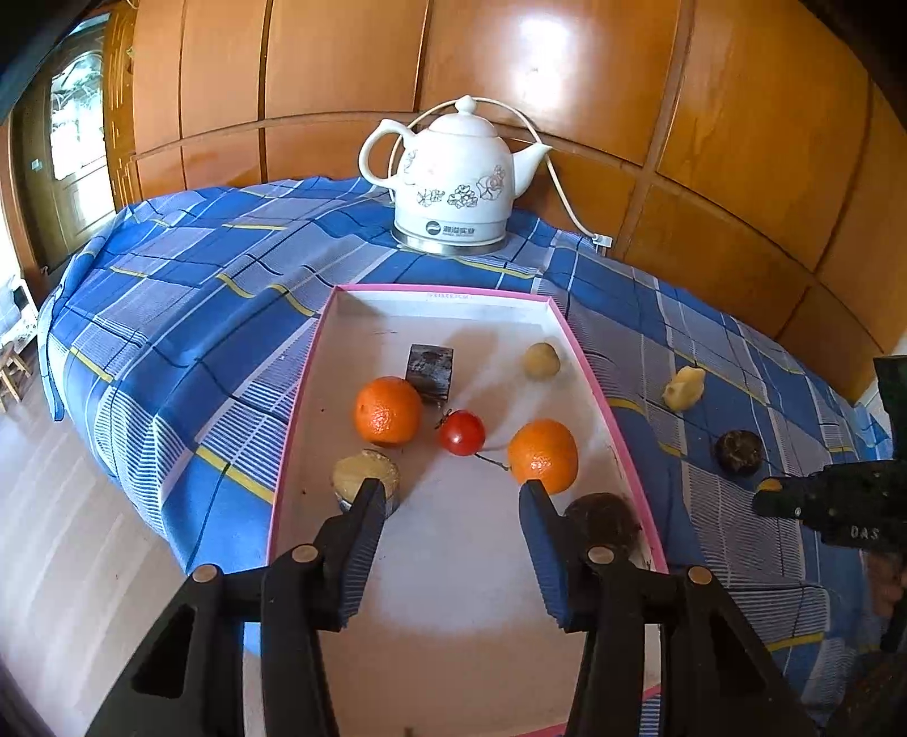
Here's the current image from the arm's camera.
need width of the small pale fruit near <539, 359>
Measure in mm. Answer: 27 millimetres
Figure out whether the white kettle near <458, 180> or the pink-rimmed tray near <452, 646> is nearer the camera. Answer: The pink-rimmed tray
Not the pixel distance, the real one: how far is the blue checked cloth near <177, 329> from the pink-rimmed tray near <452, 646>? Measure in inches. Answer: 12.7 inches
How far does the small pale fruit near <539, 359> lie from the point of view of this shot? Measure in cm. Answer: 24.7 centimetres
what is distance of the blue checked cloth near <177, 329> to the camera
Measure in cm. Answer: 24.0 centimetres
